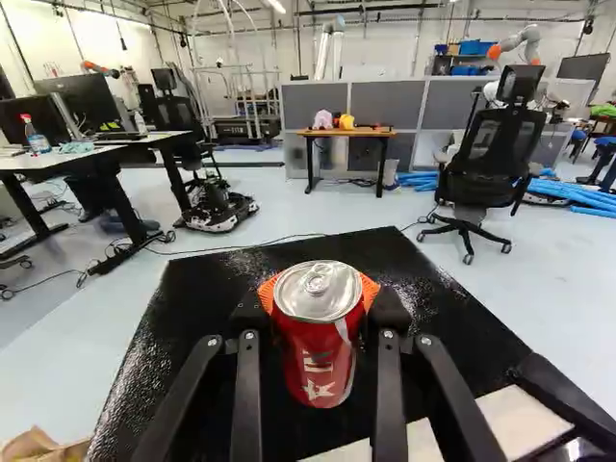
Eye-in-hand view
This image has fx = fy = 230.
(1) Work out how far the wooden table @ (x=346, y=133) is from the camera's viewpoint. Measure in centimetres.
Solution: roughly 237.0 centimetres
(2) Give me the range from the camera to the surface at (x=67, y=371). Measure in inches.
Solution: roughly 41.2 inches
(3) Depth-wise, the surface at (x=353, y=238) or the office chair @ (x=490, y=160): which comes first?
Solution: the surface at (x=353, y=238)
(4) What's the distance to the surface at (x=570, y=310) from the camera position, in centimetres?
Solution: roughly 128.5 centimetres
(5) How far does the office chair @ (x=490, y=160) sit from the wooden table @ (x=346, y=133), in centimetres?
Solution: roughly 136.2 centimetres
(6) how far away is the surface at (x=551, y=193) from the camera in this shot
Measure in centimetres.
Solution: roughly 237.9 centimetres
